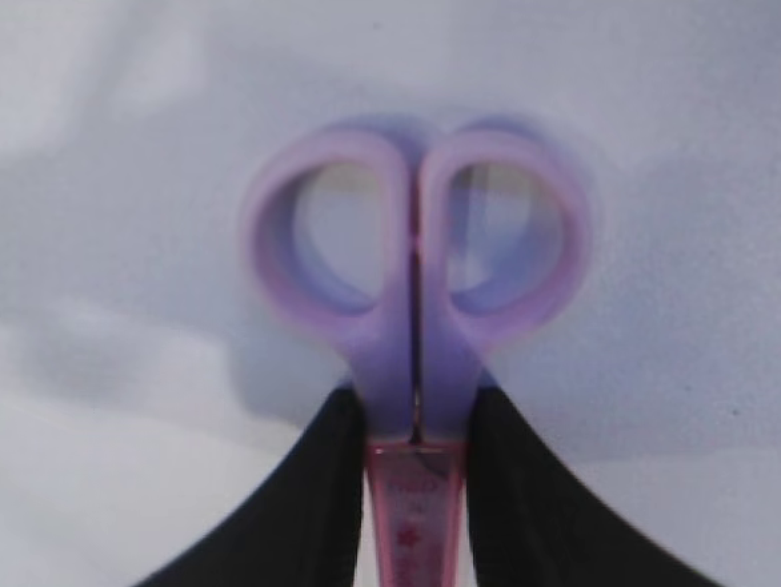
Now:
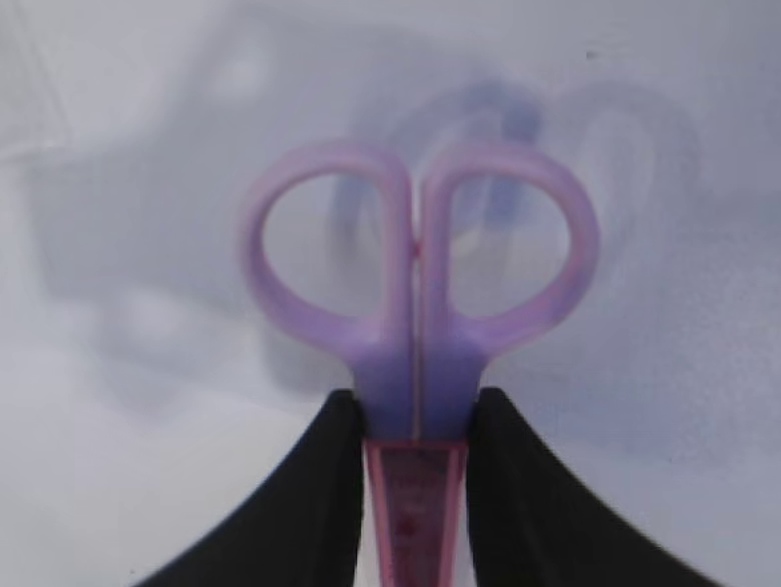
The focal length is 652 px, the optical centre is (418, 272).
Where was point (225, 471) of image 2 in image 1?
[191, 445]
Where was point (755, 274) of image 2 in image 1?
out of view
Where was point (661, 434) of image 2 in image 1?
[697, 354]
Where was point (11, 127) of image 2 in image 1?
out of view
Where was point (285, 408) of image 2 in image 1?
[246, 369]
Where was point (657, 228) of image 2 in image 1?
[677, 98]
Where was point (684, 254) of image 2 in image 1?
[713, 128]
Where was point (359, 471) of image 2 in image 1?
on the gripper
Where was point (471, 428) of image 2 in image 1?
on the gripper
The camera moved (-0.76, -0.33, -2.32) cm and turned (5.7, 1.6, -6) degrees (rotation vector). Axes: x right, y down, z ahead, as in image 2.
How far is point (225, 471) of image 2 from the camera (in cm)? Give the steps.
In image 1: (191, 445)
Lens distortion: small
With the camera's turn undone = (191, 445) rotated by (-5.7, -1.6, 6) degrees = (142, 492)
Disparity in x = 142 - 225 = -83 px
Pixels from centre = 142 - 418 = -276 px
Depth = (focal length * move right - pixels from centre * move ahead) / disparity = (652 * (-0.76) - (-276) * (-2.32)) / (-83) = (-495.52 - 640.32) / (-83) = -1135.84 / (-83) = 13.7 cm
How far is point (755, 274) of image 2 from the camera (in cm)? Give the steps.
In image 1: out of view, so can't triangulate
Depth by eye ~ 11.9 cm
